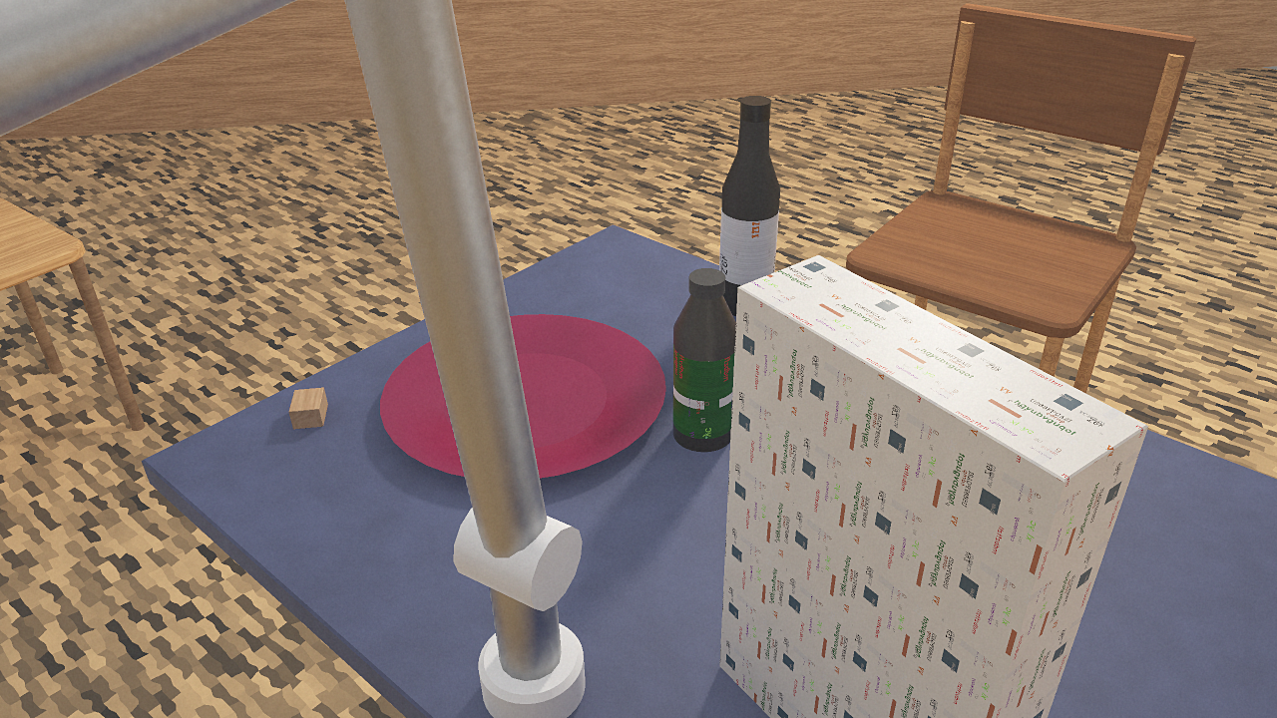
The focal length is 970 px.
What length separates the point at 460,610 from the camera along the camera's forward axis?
72.0cm

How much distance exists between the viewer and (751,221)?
0.996 meters

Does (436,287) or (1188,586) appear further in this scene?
(1188,586)

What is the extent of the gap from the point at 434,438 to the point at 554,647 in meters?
0.305

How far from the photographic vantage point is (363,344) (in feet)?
8.161

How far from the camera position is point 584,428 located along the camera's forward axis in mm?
894

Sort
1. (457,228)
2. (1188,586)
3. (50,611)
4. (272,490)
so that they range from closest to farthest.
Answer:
(457,228) < (1188,586) < (272,490) < (50,611)

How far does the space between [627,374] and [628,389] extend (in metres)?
0.025

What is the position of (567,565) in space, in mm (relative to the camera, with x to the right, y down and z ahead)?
(-43, 125, 587)

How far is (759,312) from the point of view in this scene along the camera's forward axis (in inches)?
19.65

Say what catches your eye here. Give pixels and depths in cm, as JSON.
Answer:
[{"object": "box", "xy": [905, 509], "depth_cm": 45.9}]

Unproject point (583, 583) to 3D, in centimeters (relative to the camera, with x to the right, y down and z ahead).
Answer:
(-4.2, 17.1, 74.1)

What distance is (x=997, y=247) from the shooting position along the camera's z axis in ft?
6.198

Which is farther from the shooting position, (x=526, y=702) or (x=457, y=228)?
(x=526, y=702)

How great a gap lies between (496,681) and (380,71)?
402mm

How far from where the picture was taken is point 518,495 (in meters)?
0.534

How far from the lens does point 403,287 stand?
8.958 feet

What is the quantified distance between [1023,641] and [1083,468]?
0.317 feet
